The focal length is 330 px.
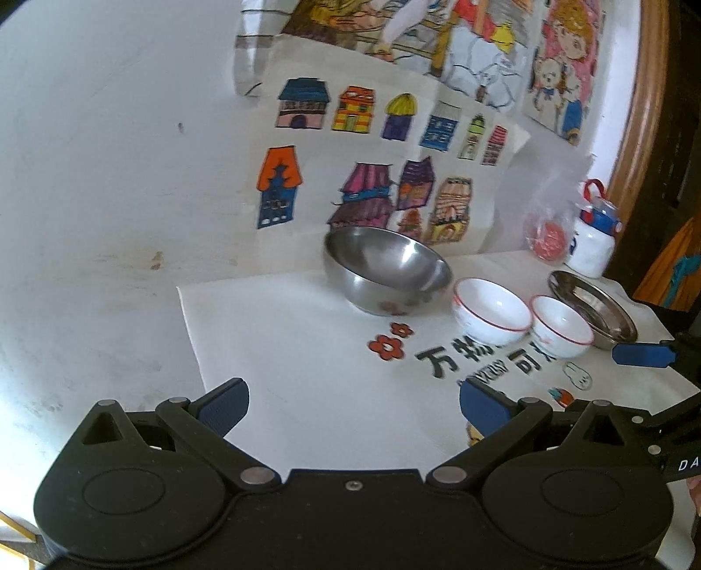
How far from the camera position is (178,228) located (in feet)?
0.847

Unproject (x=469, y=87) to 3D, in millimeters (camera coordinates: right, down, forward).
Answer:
(139, -258, 315)

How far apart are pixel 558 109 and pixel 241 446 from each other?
2.108 feet

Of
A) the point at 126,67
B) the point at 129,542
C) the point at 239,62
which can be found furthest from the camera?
the point at 239,62

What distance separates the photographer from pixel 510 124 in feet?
1.237

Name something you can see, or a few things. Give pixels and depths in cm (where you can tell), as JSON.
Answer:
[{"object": "steel bowl", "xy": [386, 274]}, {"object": "shallow steel plate", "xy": [592, 311], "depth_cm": 40.0}]

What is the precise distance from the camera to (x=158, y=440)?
78 mm

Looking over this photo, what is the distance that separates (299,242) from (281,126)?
12.3 cm

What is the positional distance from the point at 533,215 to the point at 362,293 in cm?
43.5

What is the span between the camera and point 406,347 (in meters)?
0.284

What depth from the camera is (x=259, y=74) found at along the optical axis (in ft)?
0.701

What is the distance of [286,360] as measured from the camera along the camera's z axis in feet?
0.799

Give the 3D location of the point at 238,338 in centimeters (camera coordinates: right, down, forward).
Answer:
(-9.2, 2.9, 25.0)

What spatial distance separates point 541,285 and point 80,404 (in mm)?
672

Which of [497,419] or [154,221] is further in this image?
[154,221]

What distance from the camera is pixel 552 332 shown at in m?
0.284

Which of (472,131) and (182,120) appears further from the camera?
(472,131)

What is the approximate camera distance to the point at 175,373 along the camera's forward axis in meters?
0.339
